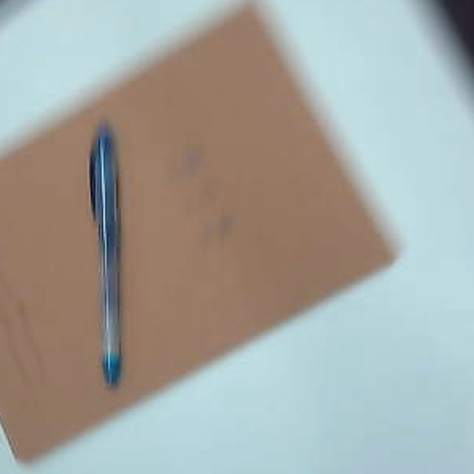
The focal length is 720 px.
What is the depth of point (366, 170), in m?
0.414
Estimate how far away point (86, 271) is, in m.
0.437
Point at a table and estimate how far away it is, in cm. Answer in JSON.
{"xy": [363, 431], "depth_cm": 40.0}
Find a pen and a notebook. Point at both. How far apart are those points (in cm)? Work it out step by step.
Pen: pixel (107, 258), depth ~ 42.8 cm
Notebook: pixel (250, 240), depth ~ 42.0 cm
Gap across the image ~ 8.5 cm
Depth gap = 42.8 - 42.0 = 0.8 cm
Distance = sqrt(gap across the image**2 + depth gap**2) = sqrt(8.5**2 + 0.8**2) = 8.5 cm
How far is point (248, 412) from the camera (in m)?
0.412
